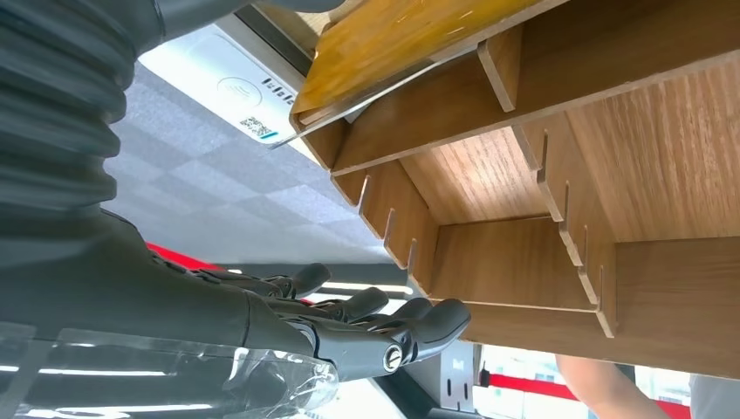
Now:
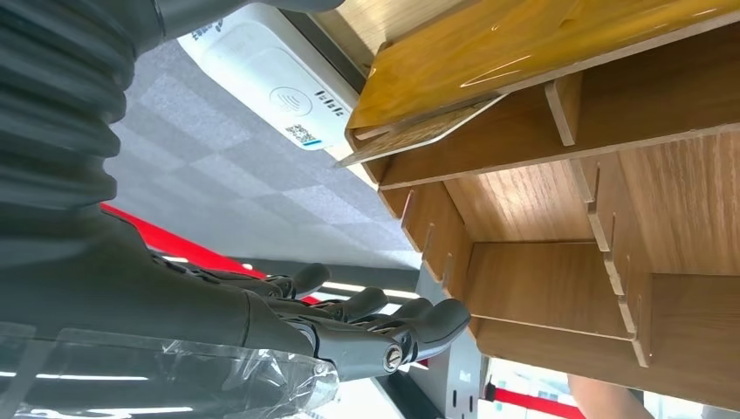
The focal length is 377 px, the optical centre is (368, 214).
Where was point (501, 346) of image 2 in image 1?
[472, 329]
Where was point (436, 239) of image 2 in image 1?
[398, 224]
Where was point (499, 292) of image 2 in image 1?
[466, 275]
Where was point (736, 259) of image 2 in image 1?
[694, 222]
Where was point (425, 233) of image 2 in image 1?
[385, 219]
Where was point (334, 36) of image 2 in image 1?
[276, 20]
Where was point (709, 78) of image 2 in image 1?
[641, 29]
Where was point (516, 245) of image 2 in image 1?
[480, 225]
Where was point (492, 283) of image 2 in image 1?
[459, 265]
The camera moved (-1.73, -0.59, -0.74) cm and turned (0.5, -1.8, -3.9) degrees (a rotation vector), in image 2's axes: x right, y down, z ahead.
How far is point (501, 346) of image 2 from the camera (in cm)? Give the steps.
In image 1: (472, 329)
Lens distortion: small
Without the rotation = (472, 329) rotated by (-0.5, 1.8, 3.9) degrees = (477, 341)
Shift in x = 477 − 501 = -24 px
Pixels from centre = 477 − 368 = 109 px
Depth = (focal length × move right − pixels from centre × move ahead) ÷ shift = (377 × (-1.73) − 109 × (-0.74)) ÷ (-24) = (-652.21 − (-80.66)) ÷ (-24) = -571.55 ÷ (-24) = 23.8 cm
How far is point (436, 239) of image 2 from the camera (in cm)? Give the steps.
In image 1: (398, 224)
Lens distortion: small
Without the rotation = (398, 224) rotated by (-0.5, 1.8, 3.9) degrees = (409, 230)
Shift in x = 409 − 436 = -27 px
Pixels from centre = 409 − 368 = 41 px
Depth = (focal length × move right − pixels from centre × move ahead) ÷ shift = (377 × (-1.73) − 41 × (-0.74)) ÷ (-27) = (-652.21 − (-30.34)) ÷ (-27) = -621.87 ÷ (-27) = 23.0 cm
